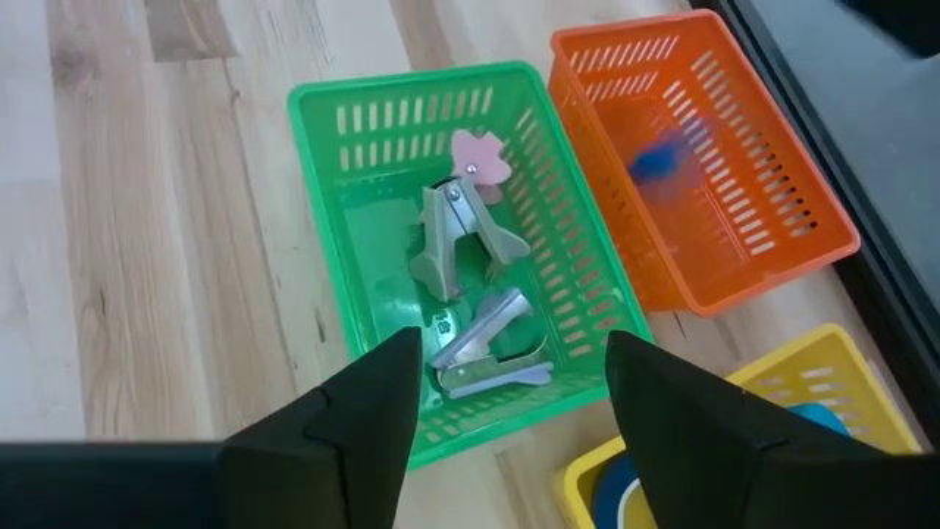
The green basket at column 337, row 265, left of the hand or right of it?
left
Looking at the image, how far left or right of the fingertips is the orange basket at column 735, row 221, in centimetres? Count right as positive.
+14.8
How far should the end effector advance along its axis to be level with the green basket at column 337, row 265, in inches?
2.6
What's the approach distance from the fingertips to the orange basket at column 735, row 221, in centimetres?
18.2
